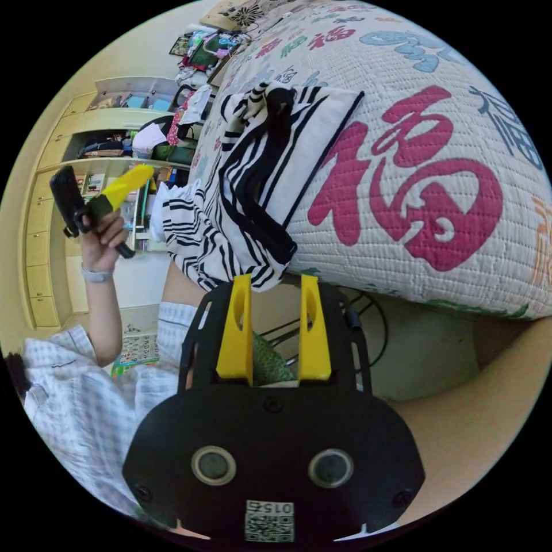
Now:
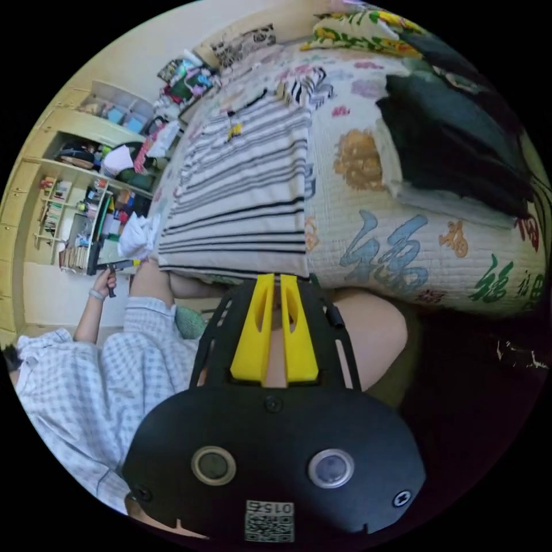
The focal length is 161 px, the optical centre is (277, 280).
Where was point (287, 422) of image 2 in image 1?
on the gripper
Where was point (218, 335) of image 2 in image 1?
on the gripper
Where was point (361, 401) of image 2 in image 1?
on the gripper
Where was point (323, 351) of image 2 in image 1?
on the gripper
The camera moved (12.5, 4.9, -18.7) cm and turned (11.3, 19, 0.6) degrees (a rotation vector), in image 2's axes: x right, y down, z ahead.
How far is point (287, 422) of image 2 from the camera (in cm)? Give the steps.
Match in image 1: it moves with the camera, so can't triangulate
Estimated depth ≈ 3.9 cm
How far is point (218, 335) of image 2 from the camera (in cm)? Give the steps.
Match in image 1: it moves with the camera, so can't triangulate
Estimated depth ≈ 7.3 cm
